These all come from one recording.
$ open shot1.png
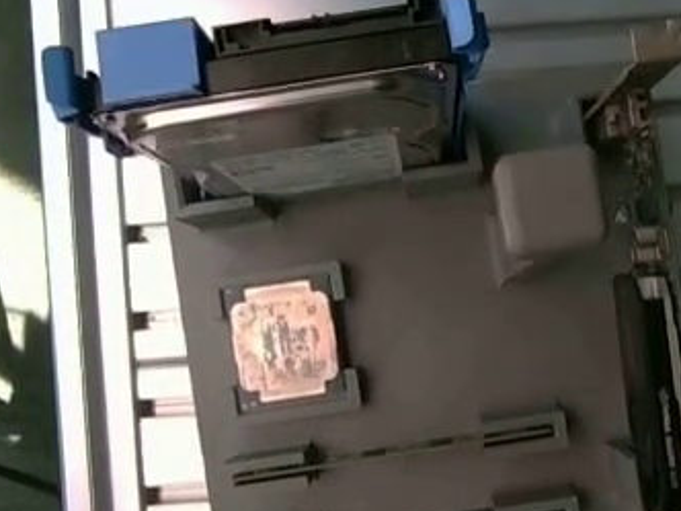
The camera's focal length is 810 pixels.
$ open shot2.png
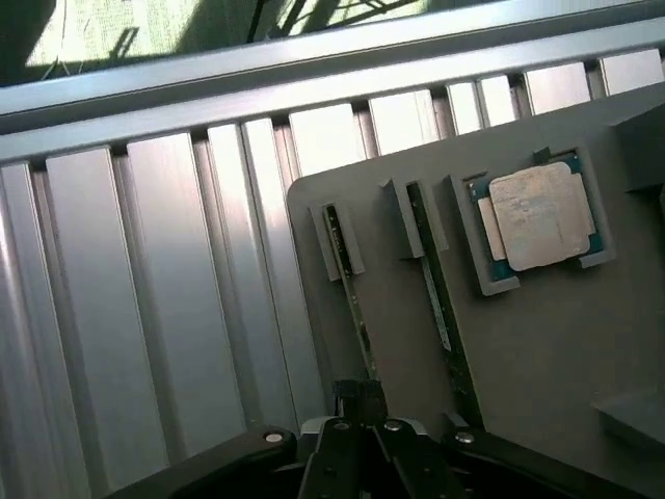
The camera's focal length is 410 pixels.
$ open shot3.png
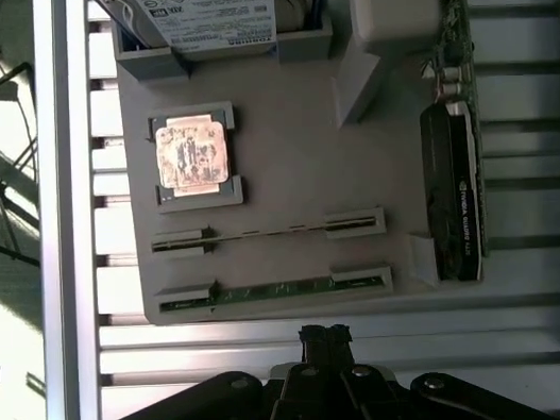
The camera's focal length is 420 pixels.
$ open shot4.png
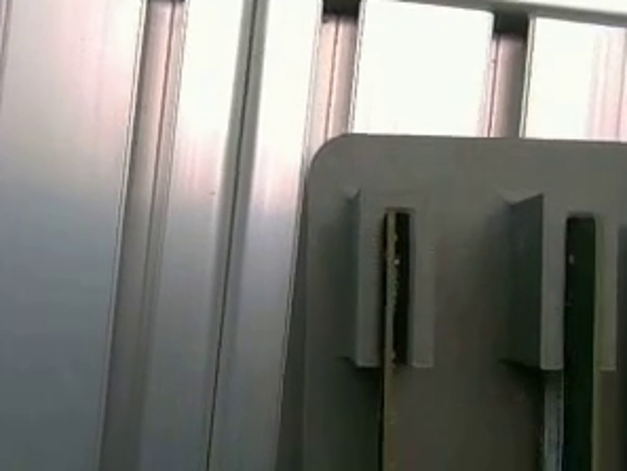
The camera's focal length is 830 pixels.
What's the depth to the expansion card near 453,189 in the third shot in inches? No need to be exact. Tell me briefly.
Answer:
About 8 in from the camera.
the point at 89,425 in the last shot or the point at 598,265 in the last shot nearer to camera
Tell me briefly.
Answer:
Looks like the point at 598,265 in the last shot.
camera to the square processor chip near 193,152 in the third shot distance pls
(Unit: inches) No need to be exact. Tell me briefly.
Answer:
10 in or so.
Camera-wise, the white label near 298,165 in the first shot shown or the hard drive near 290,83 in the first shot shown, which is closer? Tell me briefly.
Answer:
The nearer one is the hard drive.
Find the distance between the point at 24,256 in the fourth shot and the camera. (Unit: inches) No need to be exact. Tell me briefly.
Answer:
About 7 in.
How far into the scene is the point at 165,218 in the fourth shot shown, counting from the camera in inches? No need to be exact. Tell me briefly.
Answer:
7 in or so.
